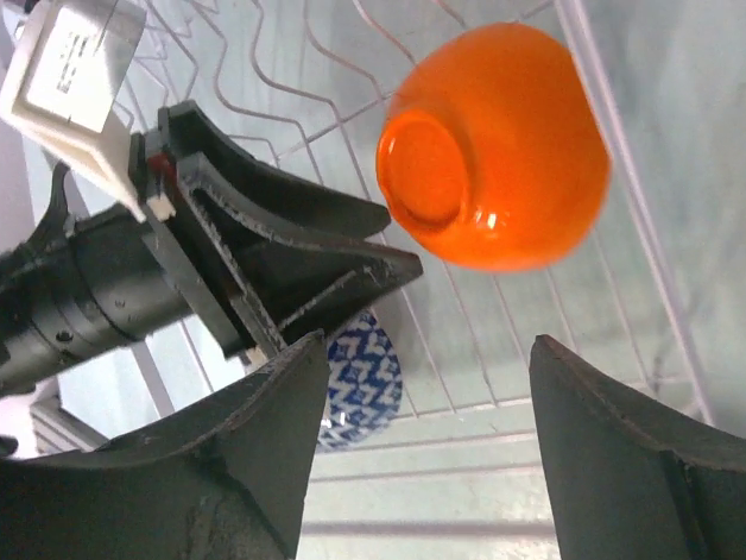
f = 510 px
How wide is the orange bowl at 493,163, for grasping purposes? Roughly is fine. Spell it out.
ninety-five millimetres
From the camera, how far is the orange bowl at 493,163? Roughly is fine. Spell it out.
two hundred six millimetres
How far away does the blue-and-white patterned bowl at 364,387 sit from the point where this was shot? Roughly is fine. Spell it out.
three hundred thirteen millimetres
